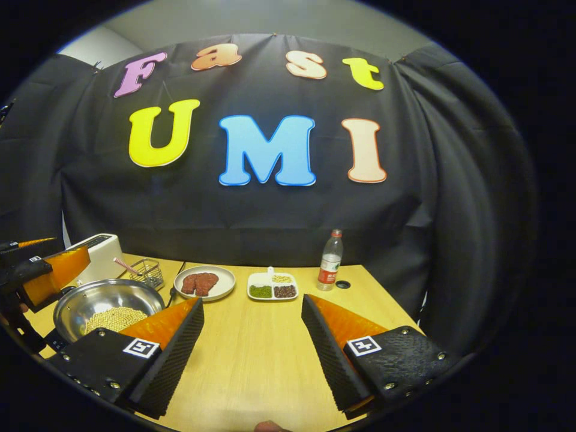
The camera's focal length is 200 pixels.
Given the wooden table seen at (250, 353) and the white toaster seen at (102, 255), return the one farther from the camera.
the white toaster
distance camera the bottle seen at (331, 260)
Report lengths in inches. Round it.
around 23 inches
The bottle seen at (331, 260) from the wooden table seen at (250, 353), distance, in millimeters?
around 387 millimeters
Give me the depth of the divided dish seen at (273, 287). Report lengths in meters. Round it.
around 0.59 meters
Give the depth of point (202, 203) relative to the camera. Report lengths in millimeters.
around 688 millimeters
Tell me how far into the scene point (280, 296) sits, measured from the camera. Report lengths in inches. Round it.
around 21 inches
